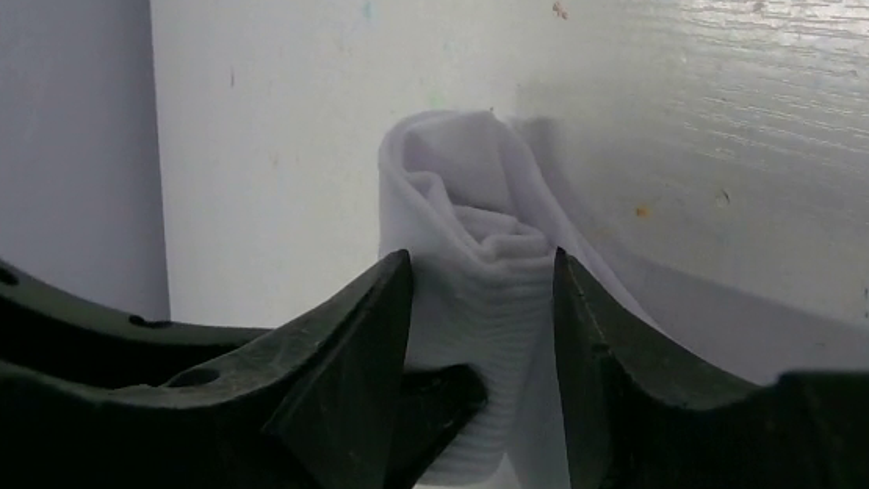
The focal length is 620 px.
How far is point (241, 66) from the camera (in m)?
0.36
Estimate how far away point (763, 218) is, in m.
0.12
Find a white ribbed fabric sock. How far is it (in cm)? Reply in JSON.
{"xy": [475, 212], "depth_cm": 15.6}
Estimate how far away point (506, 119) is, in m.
0.18
